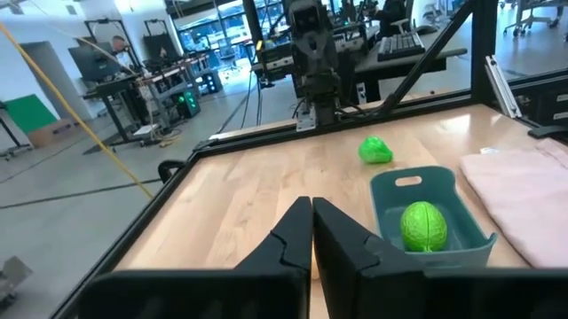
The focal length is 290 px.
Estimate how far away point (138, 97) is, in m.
4.12
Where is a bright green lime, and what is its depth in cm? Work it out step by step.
Pixel: (375, 153)
Edge pixels: (375, 136), (375, 162)
Size in the image = 162 - 136 = 26 px
Real size ≈ 4.8 cm
Distance from the camera = focal length × real size / size in the image = 290 × 4.8 / 26 = 53.5 cm
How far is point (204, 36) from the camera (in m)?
4.74
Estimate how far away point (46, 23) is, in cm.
439.5
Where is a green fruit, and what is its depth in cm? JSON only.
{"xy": [422, 221], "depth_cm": 31.2}
